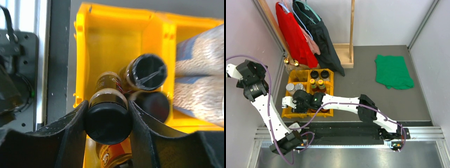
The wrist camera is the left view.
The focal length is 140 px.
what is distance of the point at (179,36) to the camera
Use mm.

259

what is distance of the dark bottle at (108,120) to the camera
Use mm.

112

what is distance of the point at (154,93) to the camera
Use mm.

143

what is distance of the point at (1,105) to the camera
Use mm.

113

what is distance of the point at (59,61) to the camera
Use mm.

248

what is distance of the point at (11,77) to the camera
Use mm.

200

